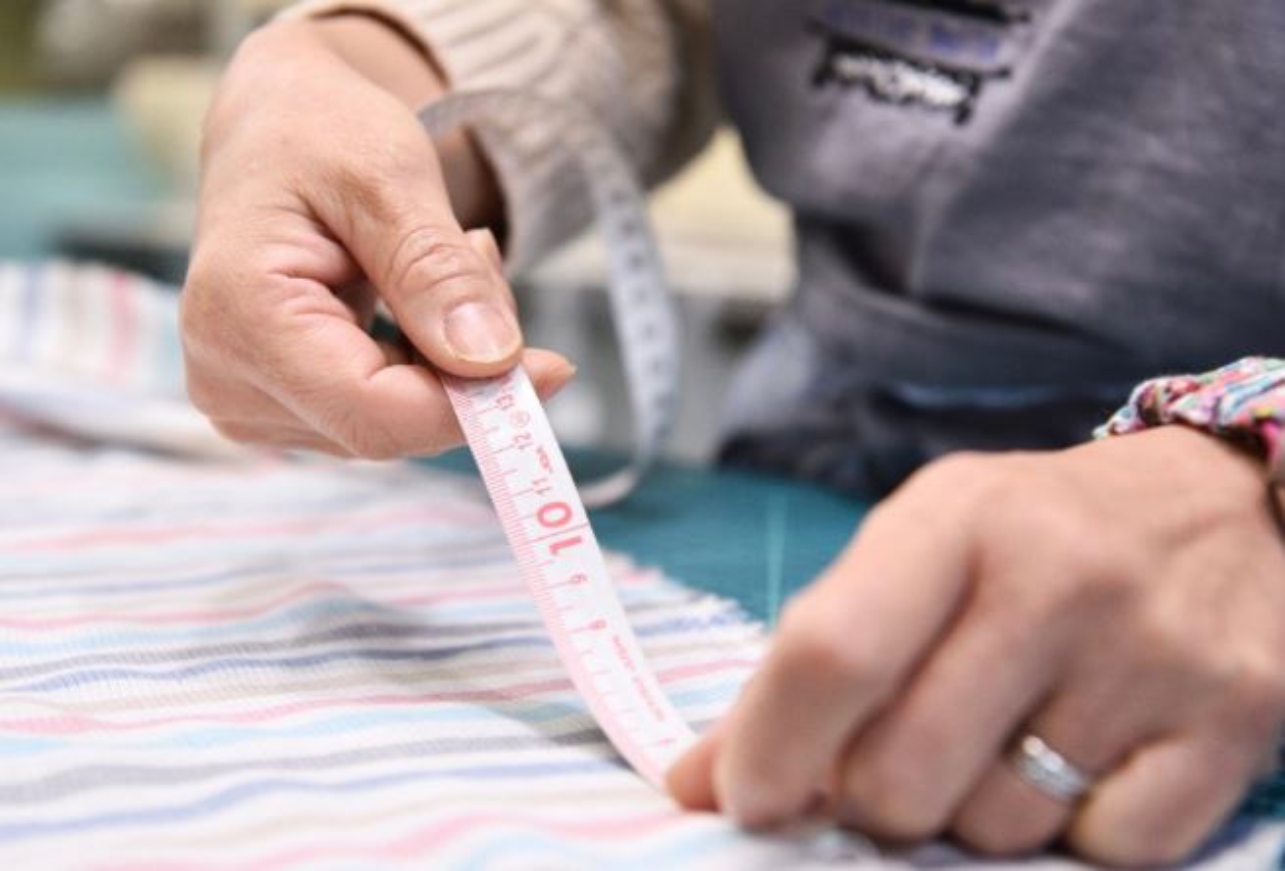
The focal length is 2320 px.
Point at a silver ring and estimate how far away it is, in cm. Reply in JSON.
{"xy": [1048, 769], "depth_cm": 42.4}
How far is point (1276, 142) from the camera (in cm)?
61.8
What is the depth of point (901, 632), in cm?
40.7
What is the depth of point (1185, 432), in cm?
46.8
